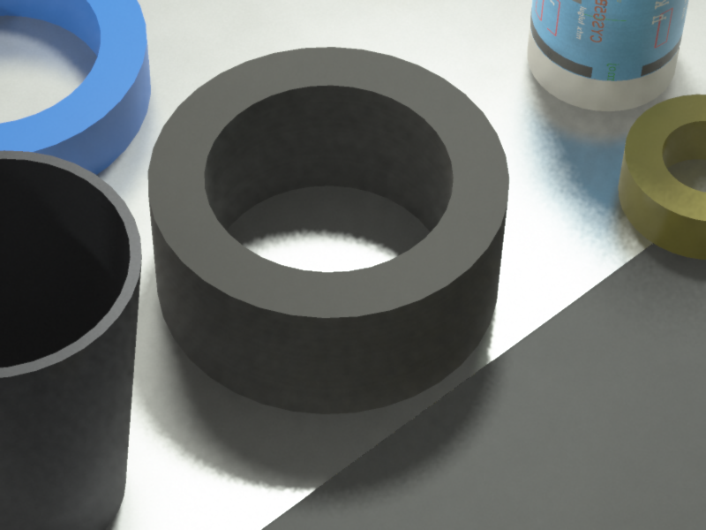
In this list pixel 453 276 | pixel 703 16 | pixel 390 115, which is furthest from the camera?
pixel 703 16

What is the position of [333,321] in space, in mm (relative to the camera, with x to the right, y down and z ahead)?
(-6, 16, 605)

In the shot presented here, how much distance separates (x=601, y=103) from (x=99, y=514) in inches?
9.26

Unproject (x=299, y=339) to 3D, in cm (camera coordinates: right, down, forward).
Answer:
(-1.6, 2.2, 61.2)

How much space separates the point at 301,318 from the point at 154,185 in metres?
0.07

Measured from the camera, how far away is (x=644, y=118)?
69.5cm

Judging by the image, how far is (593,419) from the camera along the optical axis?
0.64m

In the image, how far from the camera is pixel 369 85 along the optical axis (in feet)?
2.17

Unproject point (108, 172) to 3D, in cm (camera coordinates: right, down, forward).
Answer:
(-8.2, -3.1, 70.2)

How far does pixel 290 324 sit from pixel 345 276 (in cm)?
2.2

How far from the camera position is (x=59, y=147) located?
67.9 cm

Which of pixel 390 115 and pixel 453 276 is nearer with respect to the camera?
pixel 453 276

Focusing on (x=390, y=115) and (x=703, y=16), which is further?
(x=703, y=16)

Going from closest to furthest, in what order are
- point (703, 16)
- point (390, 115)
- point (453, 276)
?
point (453, 276) → point (390, 115) → point (703, 16)

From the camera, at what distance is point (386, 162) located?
2.239 feet

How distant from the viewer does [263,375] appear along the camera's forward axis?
63.1cm

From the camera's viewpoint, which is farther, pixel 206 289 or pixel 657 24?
pixel 657 24

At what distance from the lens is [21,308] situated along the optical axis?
0.60 m

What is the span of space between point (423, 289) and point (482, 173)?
0.162ft

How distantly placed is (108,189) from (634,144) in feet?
0.67

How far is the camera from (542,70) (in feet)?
2.38

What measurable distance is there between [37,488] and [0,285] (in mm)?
63

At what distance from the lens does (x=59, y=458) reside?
1.835 feet
